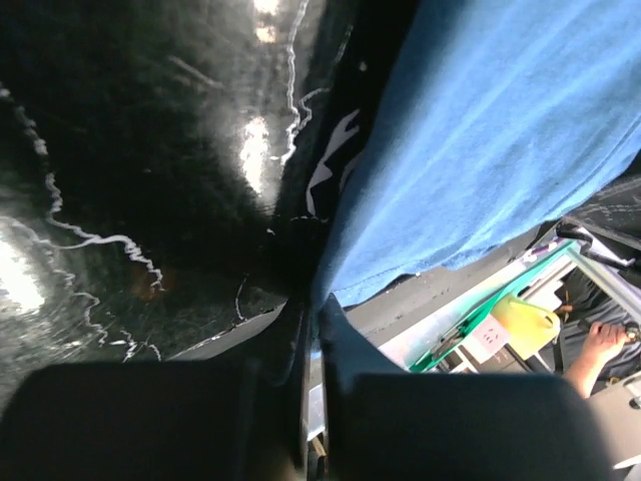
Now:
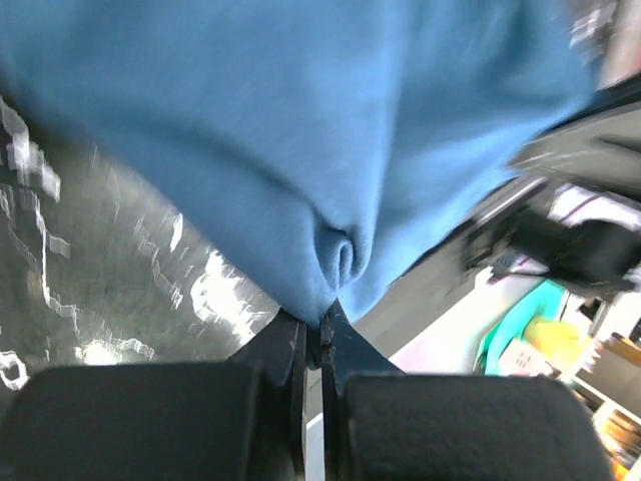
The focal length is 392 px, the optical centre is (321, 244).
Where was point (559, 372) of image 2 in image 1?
[518, 356]
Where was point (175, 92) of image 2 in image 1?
out of view
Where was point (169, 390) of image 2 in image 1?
on the gripper
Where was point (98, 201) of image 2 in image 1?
out of view
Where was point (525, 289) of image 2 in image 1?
[528, 268]
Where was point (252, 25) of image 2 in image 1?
out of view
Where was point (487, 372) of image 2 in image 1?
[455, 342]
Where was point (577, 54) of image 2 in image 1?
out of view
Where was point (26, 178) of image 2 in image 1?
out of view
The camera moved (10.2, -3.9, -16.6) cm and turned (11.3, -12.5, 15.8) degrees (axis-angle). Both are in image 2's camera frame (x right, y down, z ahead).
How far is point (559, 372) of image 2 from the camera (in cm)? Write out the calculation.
Same point in image 1: (518, 356)
Lens distortion: small
With the camera's turn undone = (518, 356) rotated by (-11.3, 12.5, -15.8) degrees = (704, 384)
Parallax in x = 704 - 559 = 145 px
Pixels from centre = 704 - 321 = 383 px
Depth = (focal length * move right - pixels from centre * move ahead) / parallax = (392 * 10.2 - 383 * (-16.6)) / 145 = (3998.4 - (-6357.8)) / 145 = 10356.2 / 145 = 71.4 cm
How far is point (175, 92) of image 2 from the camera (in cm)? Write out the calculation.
Same point in image 1: out of view, so can't triangulate
Depth ~ 14.9 cm
